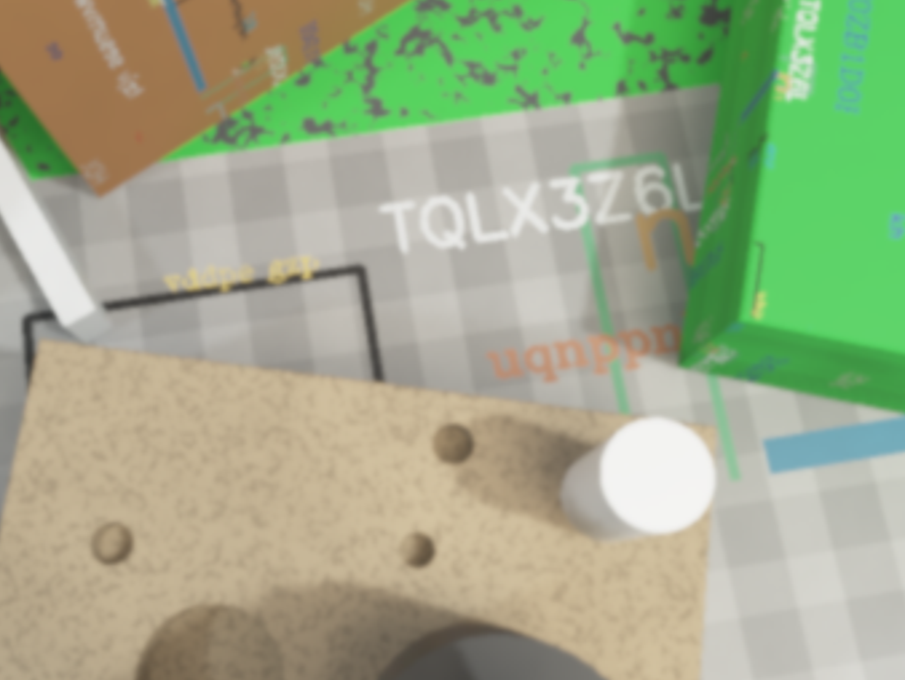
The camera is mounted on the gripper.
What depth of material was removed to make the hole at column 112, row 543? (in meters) 0.007
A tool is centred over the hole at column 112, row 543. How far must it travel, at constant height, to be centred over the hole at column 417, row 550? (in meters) 0.065
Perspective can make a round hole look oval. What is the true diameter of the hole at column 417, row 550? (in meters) 0.008
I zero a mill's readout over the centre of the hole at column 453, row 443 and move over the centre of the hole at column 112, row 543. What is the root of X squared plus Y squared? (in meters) 0.075
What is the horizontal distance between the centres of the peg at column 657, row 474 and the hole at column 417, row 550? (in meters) 0.042
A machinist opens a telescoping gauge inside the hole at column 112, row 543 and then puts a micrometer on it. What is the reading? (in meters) 0.009
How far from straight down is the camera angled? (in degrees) 16
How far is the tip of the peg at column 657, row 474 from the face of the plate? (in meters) 0.038
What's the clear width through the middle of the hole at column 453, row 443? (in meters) 0.009
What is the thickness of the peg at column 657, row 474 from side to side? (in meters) 0.020
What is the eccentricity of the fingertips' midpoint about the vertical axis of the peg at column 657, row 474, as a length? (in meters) 0.065
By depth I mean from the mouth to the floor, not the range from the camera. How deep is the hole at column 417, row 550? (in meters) 0.007
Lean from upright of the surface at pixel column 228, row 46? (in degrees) 0
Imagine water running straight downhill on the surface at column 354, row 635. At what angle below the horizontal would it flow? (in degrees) 0
